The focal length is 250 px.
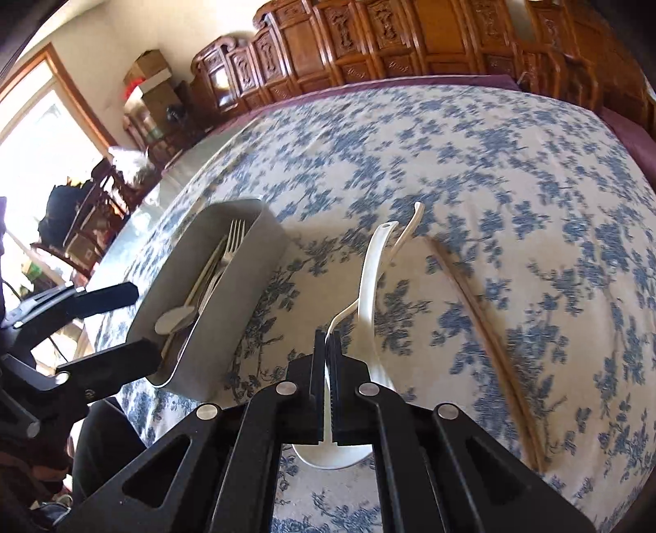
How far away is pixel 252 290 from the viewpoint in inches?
9.00

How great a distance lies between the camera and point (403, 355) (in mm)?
164

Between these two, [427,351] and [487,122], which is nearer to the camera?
[427,351]

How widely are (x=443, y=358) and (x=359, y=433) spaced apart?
0.363 feet

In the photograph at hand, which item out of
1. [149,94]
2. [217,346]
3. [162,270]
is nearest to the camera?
[217,346]

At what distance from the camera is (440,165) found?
25.8 centimetres

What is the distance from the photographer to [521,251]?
0.167 metres

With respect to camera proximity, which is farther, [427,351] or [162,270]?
[162,270]

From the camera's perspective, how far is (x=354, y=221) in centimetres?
25.4

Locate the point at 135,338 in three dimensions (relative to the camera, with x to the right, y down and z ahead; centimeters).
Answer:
(-21.4, 6.8, 21.7)

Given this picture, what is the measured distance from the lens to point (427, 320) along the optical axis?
172 millimetres

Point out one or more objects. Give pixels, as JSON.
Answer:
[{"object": "white plastic fork", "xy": [404, 232]}, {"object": "white soup spoon", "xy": [371, 287]}]

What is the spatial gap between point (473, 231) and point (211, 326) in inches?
9.41

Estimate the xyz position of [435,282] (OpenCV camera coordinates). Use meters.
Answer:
(0.085, 0.004, 0.185)

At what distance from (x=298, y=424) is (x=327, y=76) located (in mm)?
1441

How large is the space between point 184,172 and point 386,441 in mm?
844

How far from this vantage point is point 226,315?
202 millimetres

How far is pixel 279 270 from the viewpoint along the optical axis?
0.252 m
